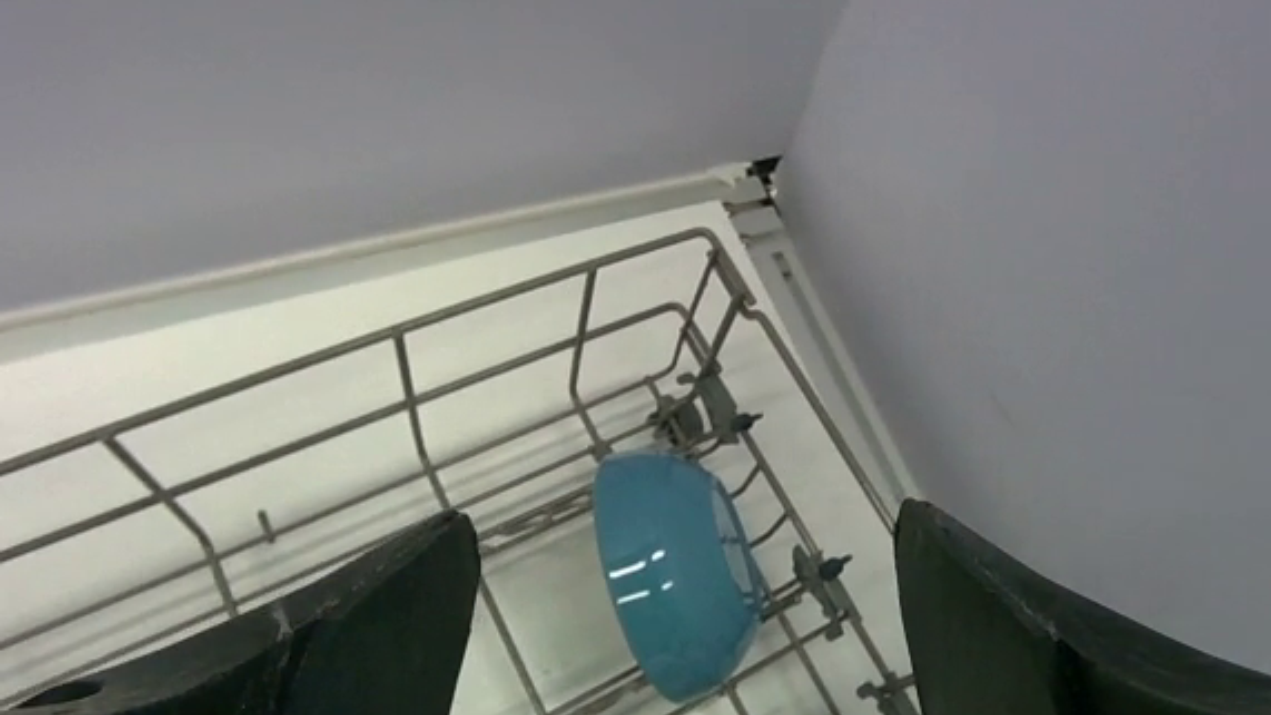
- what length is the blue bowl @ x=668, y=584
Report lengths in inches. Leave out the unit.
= 4.2
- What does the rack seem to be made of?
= The rack seems to be made of metal wire.
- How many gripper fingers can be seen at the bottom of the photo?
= There are two gripper fingers.
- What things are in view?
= A blue bowl, a grey wire rack, pale panels and dark gripper fingers
